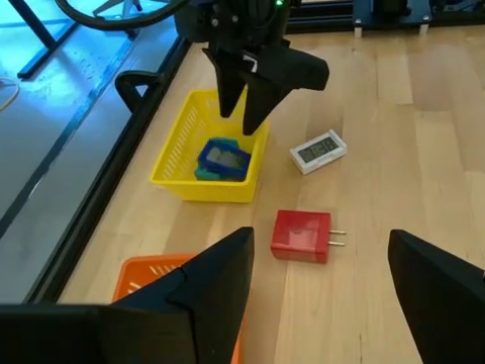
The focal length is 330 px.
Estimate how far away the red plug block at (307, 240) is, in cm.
33.0
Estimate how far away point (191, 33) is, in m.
0.287
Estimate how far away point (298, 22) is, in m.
0.579
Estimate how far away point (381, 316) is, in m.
0.294
